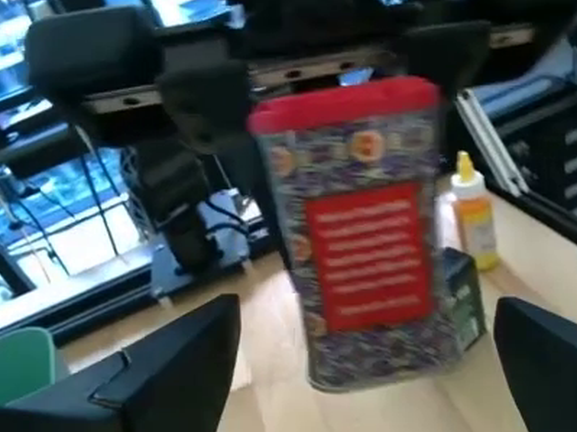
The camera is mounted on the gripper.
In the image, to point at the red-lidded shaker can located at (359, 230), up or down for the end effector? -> up
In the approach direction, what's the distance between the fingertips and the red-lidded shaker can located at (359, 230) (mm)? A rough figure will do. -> 17
